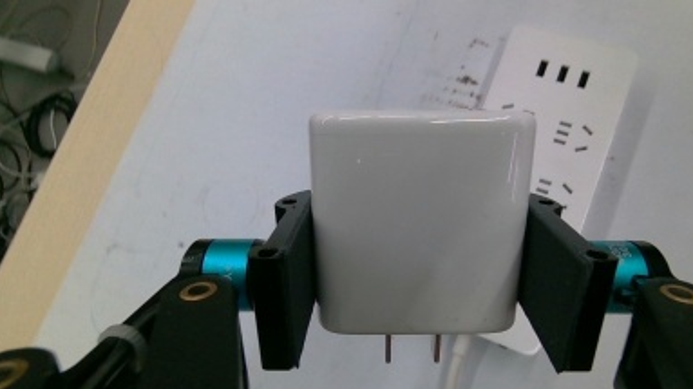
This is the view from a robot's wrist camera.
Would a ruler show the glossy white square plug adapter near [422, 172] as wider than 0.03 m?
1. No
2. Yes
2
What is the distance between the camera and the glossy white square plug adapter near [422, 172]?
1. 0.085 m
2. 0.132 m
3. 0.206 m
1
